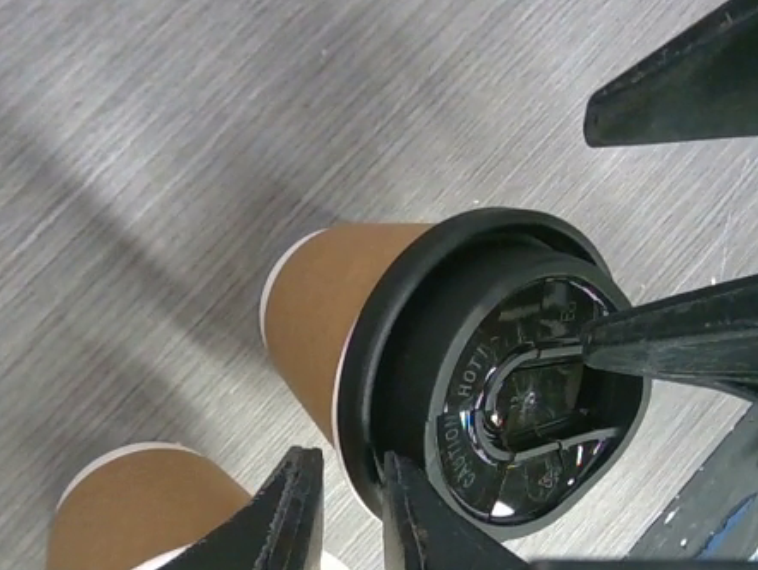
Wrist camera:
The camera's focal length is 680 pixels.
Query: Along the direction of approach, how far does the paper cup @ (144, 502) lie ahead of the tips, in cm?
Result: about 0.8 cm
Query: So is the paper cup @ (144, 502) left of the fingers, or right of them?
Result: left
